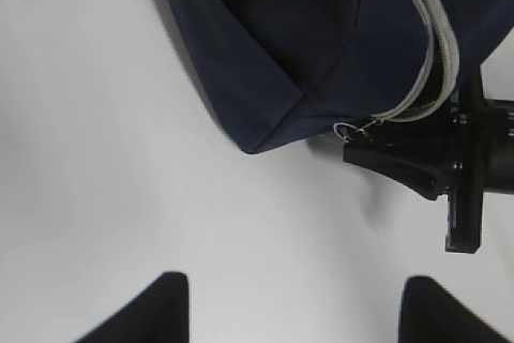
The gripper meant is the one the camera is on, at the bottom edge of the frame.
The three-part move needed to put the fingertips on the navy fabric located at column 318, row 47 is 1 cm right, 5 cm up and 17 cm forward.
